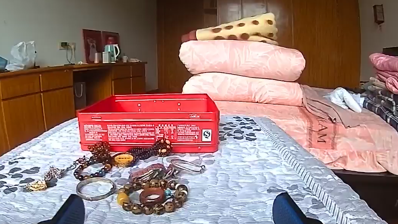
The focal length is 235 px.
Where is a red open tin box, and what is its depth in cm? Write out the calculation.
Position in the image: (148, 124)
Edges: (77, 123), (218, 123)
Size in the image = 218 - 77 = 141 px
Physical size ≈ 23.9 cm
Depth = focal length · physical size / size in the image = 235 · 23.9 / 141 = 39.8 cm
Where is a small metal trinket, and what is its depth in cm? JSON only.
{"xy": [40, 183], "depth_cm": 26.5}
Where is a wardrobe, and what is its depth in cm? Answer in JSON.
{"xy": [306, 18], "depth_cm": 290.5}
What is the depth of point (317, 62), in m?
3.025
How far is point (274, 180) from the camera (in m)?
0.286
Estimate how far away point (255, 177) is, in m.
0.296
